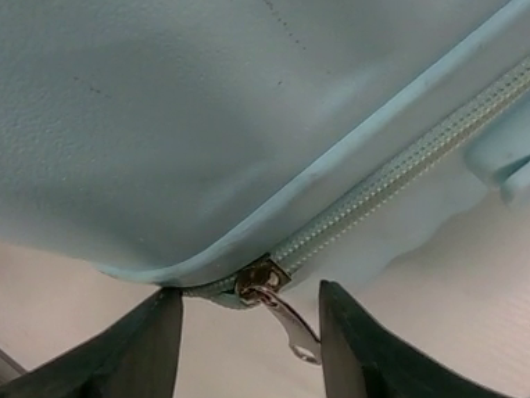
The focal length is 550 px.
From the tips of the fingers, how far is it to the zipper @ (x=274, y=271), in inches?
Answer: 0.5in, roughly.
